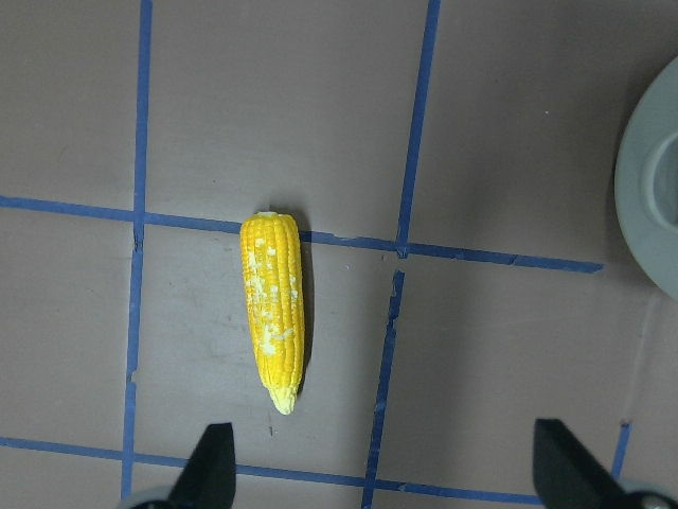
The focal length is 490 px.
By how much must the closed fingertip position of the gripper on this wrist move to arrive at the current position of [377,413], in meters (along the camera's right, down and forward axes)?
(0.022, 0.092, 0.309)

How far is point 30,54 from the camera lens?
414 mm

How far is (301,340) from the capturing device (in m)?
0.422

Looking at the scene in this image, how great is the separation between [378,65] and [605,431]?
0.401m

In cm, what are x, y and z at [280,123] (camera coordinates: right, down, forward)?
(-5.3, -11.4, 42.3)

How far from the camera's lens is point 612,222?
435mm

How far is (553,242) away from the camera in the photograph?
0.439m

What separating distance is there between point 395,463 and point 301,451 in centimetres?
9.3

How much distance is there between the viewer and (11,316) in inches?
17.96

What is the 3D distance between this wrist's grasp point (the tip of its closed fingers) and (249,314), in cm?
27.2

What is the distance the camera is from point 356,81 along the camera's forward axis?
16.37 inches

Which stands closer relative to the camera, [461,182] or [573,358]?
[461,182]

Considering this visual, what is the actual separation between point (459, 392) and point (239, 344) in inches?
8.33

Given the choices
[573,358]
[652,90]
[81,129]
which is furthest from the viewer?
[573,358]

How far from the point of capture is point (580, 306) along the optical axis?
44.9 centimetres

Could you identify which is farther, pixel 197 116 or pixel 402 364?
pixel 402 364

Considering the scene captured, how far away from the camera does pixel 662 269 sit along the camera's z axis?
1.325ft

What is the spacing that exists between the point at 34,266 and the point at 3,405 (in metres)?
0.145

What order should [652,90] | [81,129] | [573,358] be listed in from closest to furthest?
[652,90] < [81,129] < [573,358]

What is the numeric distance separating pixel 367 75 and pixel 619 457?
431mm

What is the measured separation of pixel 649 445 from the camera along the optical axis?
1.552 ft

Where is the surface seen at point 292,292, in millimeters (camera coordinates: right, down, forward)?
(-41, 30, 408)

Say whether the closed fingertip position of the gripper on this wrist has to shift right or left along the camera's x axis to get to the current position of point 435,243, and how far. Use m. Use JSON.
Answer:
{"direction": "right", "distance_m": 0.072}

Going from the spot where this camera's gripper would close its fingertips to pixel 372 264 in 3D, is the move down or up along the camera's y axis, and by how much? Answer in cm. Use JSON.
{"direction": "up", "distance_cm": 5.0}

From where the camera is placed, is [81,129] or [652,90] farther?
[81,129]

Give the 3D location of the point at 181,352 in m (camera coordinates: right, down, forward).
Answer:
(-0.150, 0.090, 0.461)

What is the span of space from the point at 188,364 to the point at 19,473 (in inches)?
8.27
